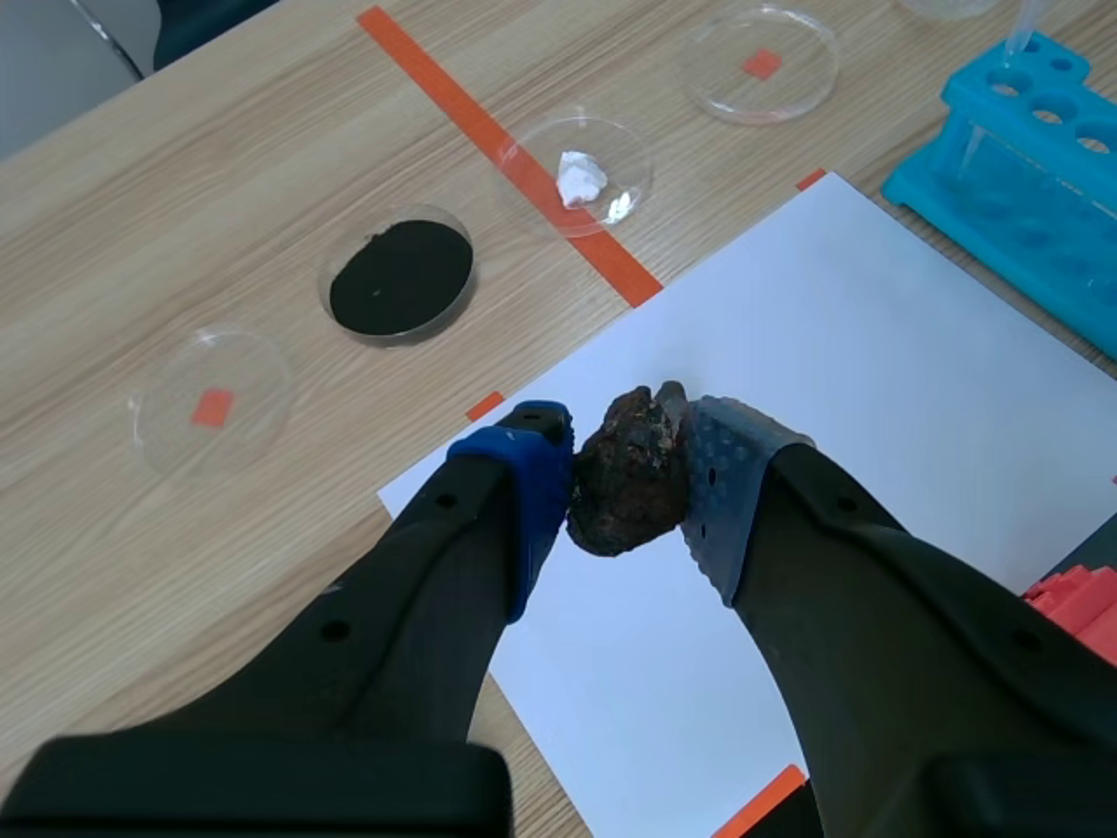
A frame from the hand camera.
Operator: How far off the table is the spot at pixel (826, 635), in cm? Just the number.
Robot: 20.0
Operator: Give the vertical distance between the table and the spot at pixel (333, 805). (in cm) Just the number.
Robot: 25.1
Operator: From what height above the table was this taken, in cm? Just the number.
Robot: 30.1
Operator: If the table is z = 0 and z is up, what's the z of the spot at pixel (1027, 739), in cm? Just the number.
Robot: 22.6
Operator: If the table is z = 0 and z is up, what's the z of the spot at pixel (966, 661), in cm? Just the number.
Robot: 22.2
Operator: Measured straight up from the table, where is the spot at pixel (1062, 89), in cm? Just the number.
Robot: 7.3
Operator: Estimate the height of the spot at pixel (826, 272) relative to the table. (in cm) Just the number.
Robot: 0.0
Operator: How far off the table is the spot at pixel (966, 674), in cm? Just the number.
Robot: 22.2
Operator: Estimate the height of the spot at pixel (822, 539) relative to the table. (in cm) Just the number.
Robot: 20.6
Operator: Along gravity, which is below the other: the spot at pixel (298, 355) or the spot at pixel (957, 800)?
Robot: spot at pixel (298, 355)
